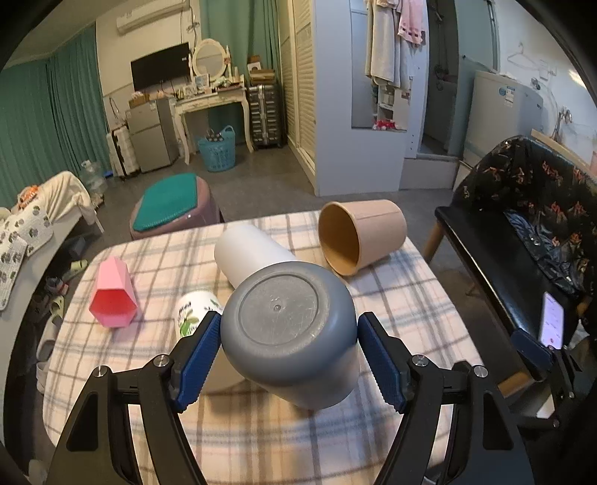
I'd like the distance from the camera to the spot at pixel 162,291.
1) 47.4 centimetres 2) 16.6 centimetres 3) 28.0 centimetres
3
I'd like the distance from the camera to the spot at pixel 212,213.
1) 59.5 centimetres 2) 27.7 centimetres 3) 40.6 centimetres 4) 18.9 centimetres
1
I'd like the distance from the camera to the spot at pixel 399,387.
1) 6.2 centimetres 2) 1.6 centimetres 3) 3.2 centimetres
1
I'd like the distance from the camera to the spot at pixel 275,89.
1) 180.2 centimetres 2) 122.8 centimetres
1
